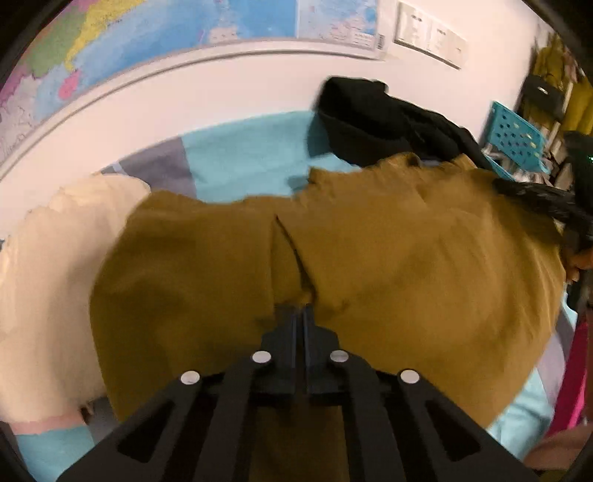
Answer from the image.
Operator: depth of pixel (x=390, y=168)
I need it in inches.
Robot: 9.0 inches
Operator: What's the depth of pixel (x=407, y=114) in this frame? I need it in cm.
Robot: 27.9 centimeters
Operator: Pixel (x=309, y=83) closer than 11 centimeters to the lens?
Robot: nope
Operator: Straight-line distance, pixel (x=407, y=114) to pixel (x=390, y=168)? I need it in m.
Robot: 0.152 meters
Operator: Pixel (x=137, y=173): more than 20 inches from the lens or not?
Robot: nope
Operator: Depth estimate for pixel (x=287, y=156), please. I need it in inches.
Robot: 13.1 inches
